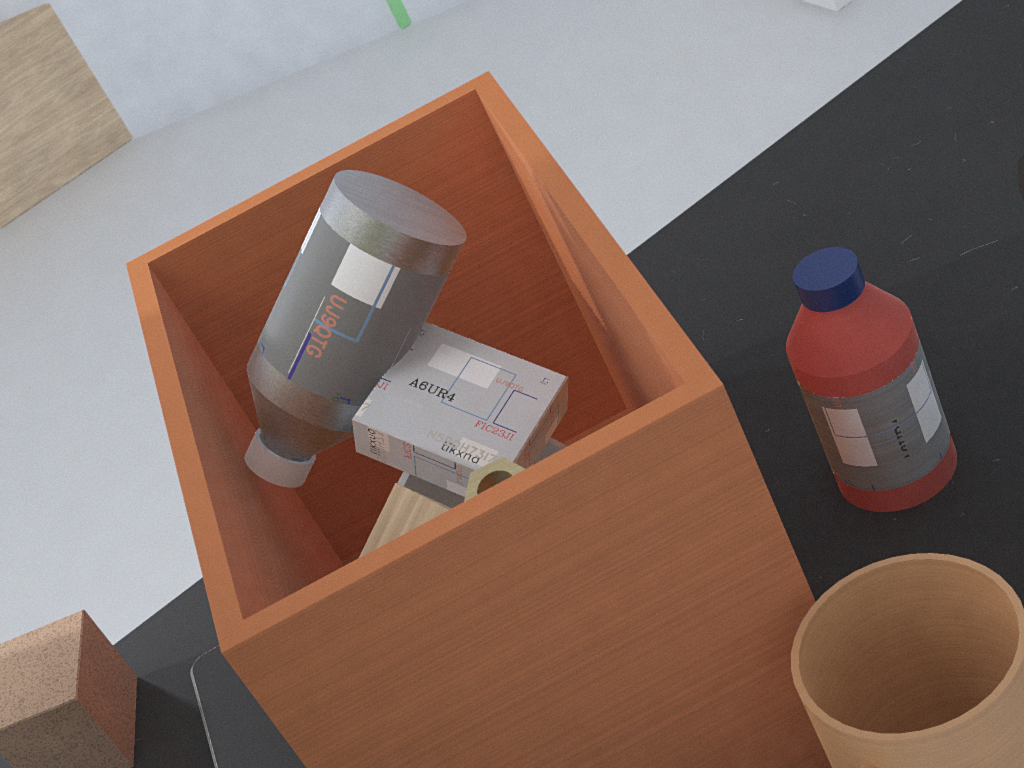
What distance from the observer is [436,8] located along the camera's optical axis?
3.469m

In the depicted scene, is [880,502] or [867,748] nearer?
[867,748]

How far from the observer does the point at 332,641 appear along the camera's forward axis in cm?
64.3

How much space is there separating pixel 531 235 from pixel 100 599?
172.5cm

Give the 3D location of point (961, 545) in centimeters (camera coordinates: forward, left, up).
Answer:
(83.3, -20.8, -7.5)

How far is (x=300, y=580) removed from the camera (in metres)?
0.816

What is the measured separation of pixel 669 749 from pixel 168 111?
300.8 cm

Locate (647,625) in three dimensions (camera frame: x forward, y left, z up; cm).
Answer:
(68.3, -5.1, -9.2)

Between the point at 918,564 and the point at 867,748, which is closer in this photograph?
the point at 867,748

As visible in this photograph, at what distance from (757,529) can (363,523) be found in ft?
1.165

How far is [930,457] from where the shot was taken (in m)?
0.850

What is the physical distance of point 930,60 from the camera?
1.141 meters

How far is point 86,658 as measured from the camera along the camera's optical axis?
36.83 inches

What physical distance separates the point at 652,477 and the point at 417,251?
0.168m

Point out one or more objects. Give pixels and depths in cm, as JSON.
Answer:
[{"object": "bottle", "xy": [867, 386], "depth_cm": 81.6}]

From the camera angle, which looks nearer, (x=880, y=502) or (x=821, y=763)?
(x=821, y=763)

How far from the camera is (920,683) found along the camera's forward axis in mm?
733

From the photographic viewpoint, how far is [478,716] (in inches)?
26.87
